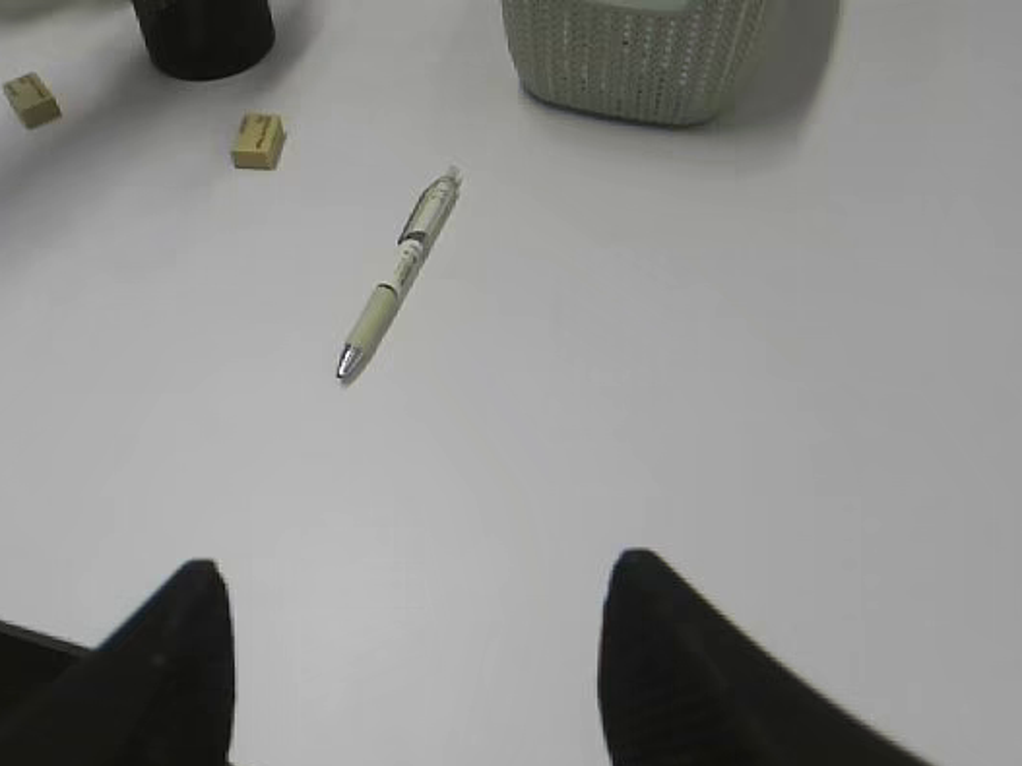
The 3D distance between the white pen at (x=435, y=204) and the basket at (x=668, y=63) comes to 13.0 centimeters.
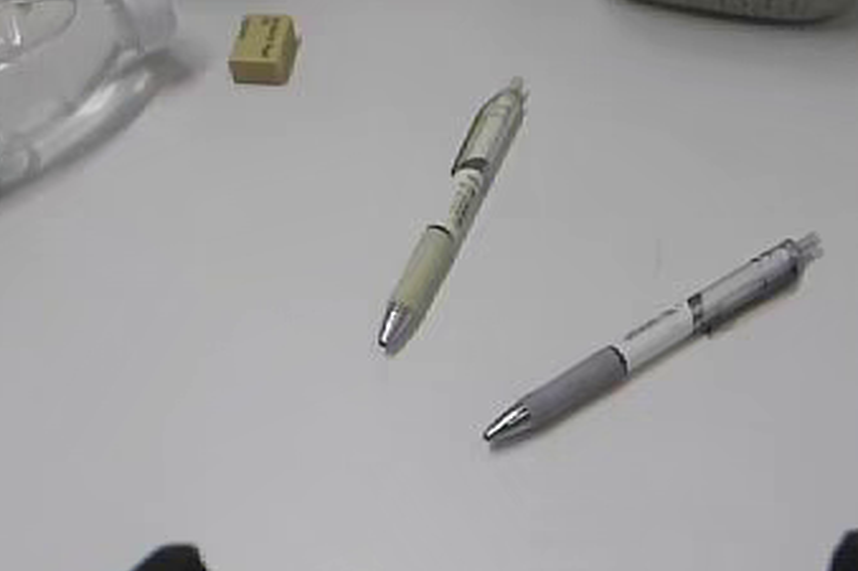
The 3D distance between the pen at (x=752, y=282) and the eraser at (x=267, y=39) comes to 23.1 centimeters.
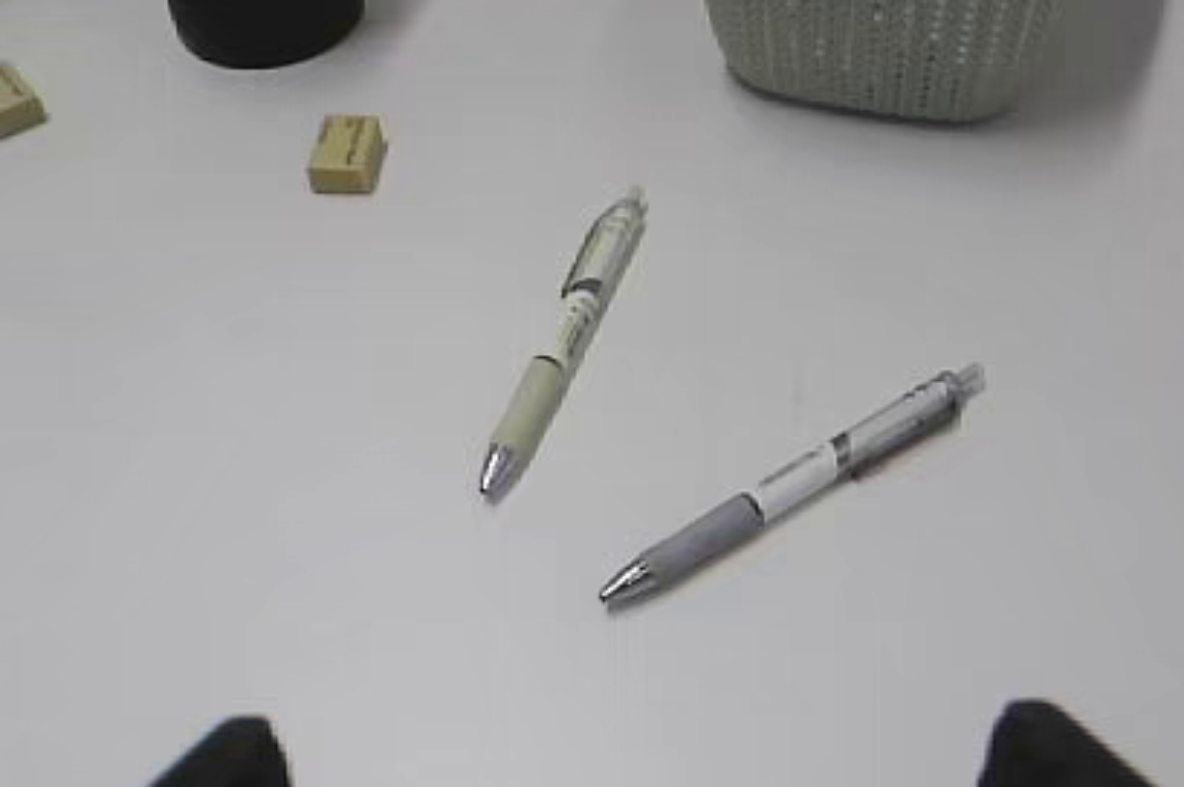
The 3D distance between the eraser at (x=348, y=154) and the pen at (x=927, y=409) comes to 23.1 centimeters.
